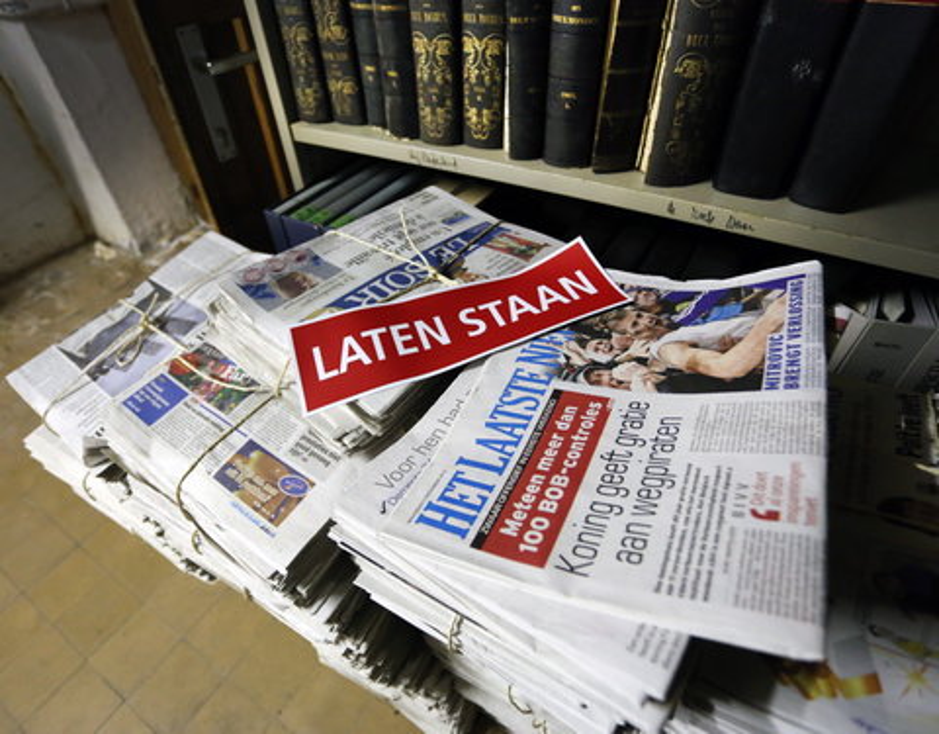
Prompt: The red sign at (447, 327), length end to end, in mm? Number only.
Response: 309

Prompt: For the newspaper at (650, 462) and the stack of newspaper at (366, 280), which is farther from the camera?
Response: stack of newspaper

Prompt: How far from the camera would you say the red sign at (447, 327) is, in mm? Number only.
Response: 589

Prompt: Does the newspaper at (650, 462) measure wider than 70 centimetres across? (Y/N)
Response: N.

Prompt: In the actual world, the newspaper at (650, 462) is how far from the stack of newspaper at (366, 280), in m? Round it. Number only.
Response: 0.34

